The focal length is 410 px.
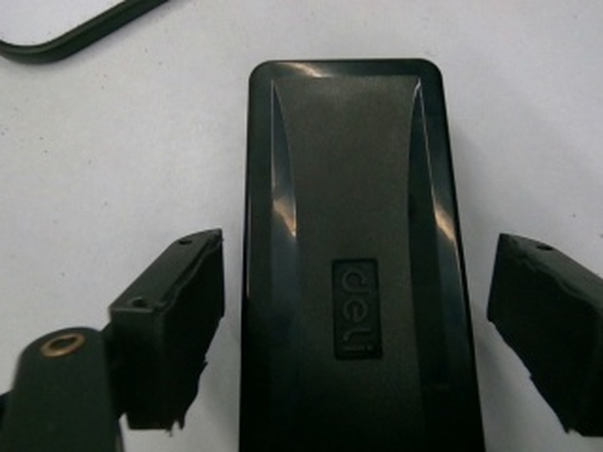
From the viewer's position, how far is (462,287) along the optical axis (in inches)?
3.32

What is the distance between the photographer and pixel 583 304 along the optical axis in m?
0.063

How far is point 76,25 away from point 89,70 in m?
0.016

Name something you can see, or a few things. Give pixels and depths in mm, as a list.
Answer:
- black plastic eraser block (351, 245): 92 mm

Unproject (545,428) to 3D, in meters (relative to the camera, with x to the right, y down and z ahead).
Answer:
(0.065, 0.054, 0.106)

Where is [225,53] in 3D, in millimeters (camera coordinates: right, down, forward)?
(-25, -57, 136)

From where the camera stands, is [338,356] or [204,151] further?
[204,151]

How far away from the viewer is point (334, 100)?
9.7 cm

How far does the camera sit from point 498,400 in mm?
108

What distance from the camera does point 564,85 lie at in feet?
0.431

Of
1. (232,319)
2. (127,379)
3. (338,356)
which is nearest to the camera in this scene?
(127,379)

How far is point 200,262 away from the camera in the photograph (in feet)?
0.259

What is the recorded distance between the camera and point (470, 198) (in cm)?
12.2

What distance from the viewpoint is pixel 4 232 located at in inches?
4.81

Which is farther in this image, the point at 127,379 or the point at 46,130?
the point at 46,130

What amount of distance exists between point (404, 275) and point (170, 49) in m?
0.107

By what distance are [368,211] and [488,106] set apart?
6.8cm

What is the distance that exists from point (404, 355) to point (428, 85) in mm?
61
